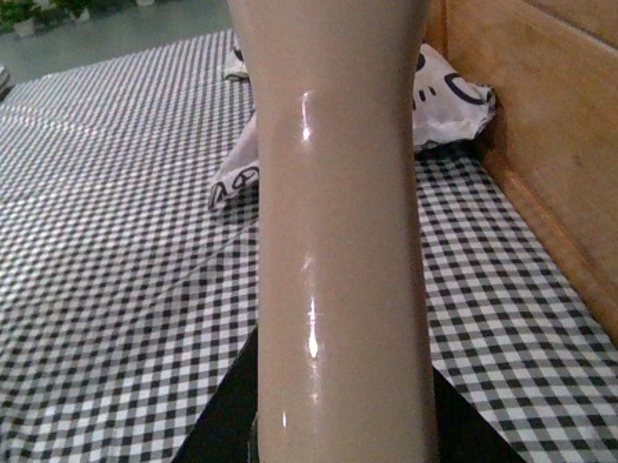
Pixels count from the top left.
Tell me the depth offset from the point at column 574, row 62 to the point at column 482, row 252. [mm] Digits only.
129

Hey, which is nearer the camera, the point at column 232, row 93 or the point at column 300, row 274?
point at column 300, row 274

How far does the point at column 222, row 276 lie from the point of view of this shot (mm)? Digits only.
709

